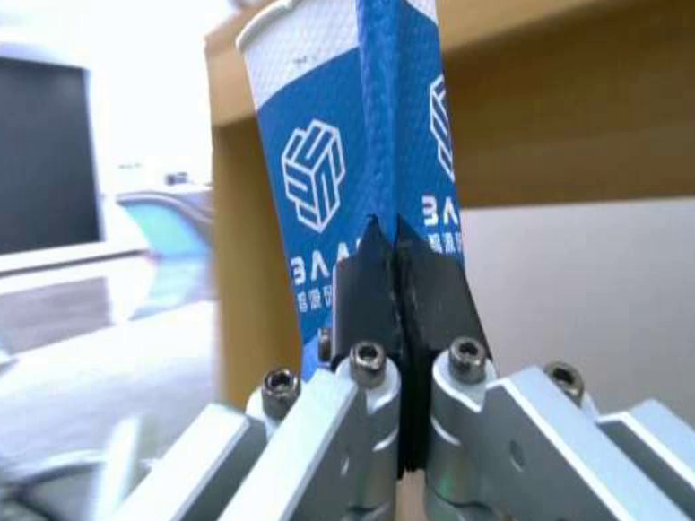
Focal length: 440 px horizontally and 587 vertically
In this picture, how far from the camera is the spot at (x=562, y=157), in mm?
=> about 579 mm
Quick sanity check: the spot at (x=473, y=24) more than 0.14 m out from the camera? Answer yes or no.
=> yes
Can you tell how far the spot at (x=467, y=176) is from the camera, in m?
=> about 0.671 m
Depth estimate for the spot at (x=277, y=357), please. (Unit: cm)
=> about 75.4 cm
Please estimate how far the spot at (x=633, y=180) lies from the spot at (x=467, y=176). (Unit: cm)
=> about 22.0 cm
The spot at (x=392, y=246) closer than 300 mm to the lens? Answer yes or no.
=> yes
